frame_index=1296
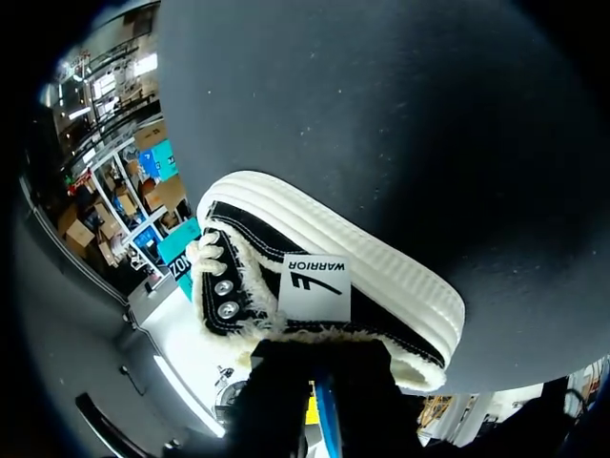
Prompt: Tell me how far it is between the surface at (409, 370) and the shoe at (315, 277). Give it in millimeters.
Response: About 75mm.

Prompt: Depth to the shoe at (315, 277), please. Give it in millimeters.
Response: 104mm or so.

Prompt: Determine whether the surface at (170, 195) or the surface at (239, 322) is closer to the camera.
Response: The surface at (239, 322) is in front.

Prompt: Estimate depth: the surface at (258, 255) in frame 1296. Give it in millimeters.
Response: 120mm.

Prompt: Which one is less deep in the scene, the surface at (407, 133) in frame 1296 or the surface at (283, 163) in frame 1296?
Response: The surface at (407, 133) in frame 1296, by the look of it.

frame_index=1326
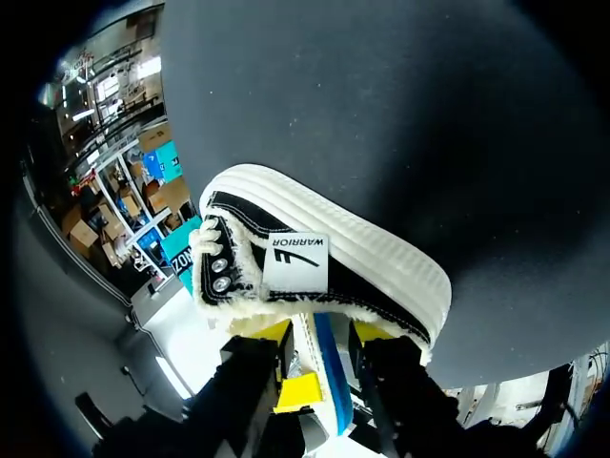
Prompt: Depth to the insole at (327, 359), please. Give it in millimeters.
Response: Around 105mm.

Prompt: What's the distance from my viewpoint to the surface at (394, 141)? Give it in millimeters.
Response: The camera is 80mm from the surface at (394, 141).

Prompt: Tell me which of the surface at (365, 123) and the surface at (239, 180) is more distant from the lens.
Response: Farther: the surface at (239, 180)

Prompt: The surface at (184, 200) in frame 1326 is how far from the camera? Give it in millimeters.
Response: Close to 1303mm.

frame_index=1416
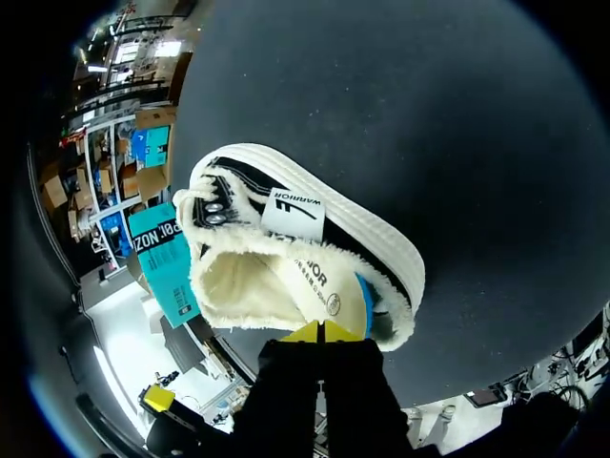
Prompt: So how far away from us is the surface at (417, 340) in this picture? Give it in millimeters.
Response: Depth: 146mm.

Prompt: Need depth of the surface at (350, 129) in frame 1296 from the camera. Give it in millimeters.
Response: I'd say 84mm.

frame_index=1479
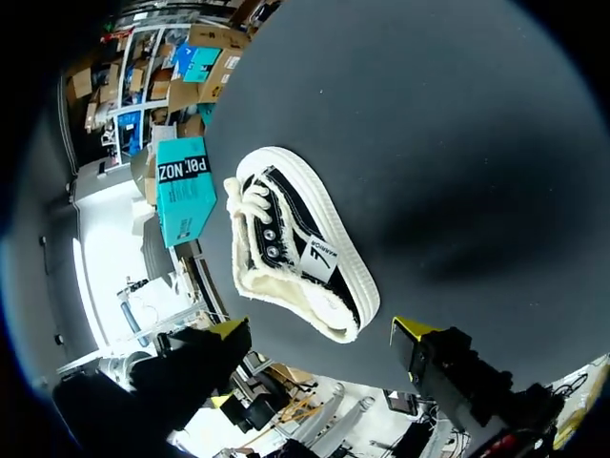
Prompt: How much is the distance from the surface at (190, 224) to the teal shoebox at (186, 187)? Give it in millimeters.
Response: The distance is about 157mm.

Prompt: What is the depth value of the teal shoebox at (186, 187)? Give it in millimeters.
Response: 400mm from the camera.

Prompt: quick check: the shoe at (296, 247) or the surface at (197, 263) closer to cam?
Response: That's the shoe at (296, 247).

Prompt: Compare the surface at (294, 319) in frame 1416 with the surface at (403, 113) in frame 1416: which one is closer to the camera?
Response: The surface at (403, 113) in frame 1416 is nearer the lens.

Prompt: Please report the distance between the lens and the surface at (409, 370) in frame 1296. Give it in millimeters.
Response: Somewhere near 84mm.

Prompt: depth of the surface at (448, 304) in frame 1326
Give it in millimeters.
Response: Close to 99mm.

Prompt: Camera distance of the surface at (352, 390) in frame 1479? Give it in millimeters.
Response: It's roughly 1641mm from the lens.

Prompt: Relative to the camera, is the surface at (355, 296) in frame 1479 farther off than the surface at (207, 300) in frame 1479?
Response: no

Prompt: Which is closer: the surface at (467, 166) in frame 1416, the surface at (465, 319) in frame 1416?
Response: The closer one is the surface at (467, 166) in frame 1416.

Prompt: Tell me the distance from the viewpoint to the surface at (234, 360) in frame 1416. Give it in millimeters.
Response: I'd estimate 1040mm.

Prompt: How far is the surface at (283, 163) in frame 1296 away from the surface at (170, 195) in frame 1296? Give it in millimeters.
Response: That's roughly 1653mm.

